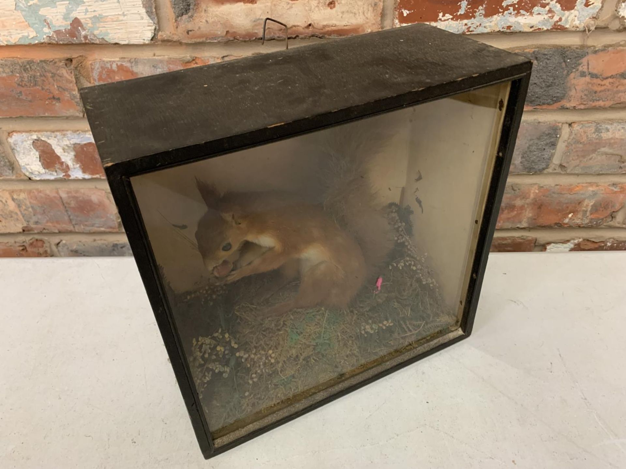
(1) Tell me the distance from the viewpoint to the white painted brick seen at <56, 154>. Use cm. No need to be exact. Return JSON.
Solution: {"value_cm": 95}
(2) How far back from the lens is the red brick seen at <140, 67> (cm)? No need to be exact. Return JSON.
Solution: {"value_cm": 87}
(3) Depth of the glass display case seen at <310, 212> from the viewer (cm)? No need to be exact. Return JSON.
Solution: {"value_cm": 70}
(4) How much distance separates the camera from the taxidermy squirrel seen at <302, 229> (cm)? No need to be exact. Return JSON.
Solution: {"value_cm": 71}
(5) Depth to point <306, 358>, please. Use cm. No need to be exact. Return JSON.
Solution: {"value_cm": 78}
(6) Which is the closer of the two, point <554, 135> or point <484, 144>? Return JSON.
Solution: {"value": "point <484, 144>"}
(7) Are the camera and point <13, 201> separated by more than 130 cm? Return JSON.
Solution: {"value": false}
